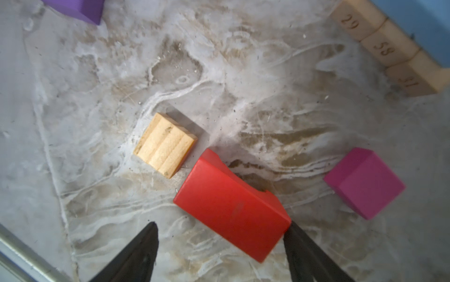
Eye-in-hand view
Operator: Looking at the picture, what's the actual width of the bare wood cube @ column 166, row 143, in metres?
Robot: 0.031 metres.
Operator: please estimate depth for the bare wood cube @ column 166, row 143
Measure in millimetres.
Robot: 101 millimetres.
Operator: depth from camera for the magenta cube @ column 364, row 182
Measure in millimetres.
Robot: 96 millimetres.
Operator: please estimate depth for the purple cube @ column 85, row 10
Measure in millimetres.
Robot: 97 millimetres.
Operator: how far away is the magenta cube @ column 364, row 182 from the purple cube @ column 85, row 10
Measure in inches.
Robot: 7.8 inches.
